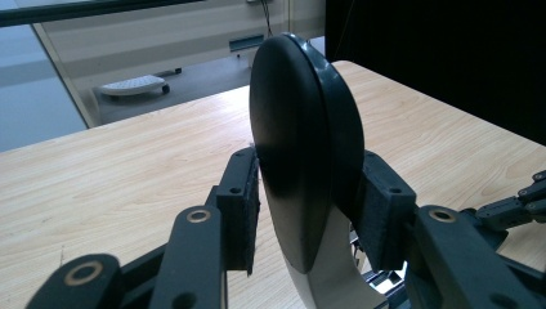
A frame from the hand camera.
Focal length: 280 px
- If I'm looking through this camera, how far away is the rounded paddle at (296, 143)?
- around 81 millimetres
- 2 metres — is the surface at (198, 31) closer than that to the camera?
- yes
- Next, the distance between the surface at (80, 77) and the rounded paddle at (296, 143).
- around 1533 millimetres
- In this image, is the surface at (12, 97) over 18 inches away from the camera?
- yes
